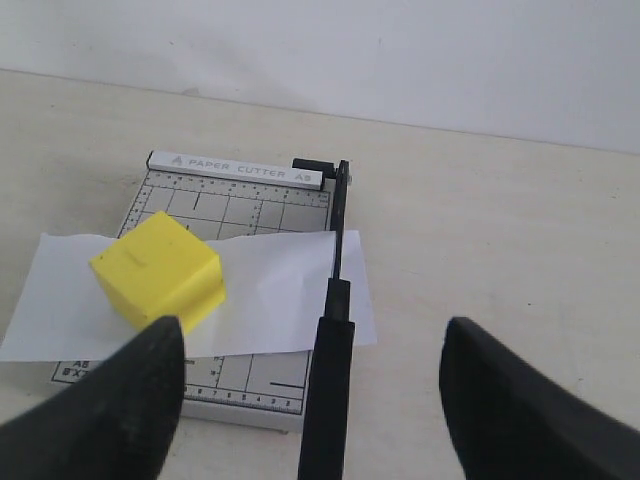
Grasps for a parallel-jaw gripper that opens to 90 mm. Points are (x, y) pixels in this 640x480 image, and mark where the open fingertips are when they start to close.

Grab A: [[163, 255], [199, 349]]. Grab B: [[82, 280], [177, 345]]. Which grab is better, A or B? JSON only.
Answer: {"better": "B", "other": "finger_hits_object"}

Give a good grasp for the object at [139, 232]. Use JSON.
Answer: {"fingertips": [[126, 331], [226, 267]]}

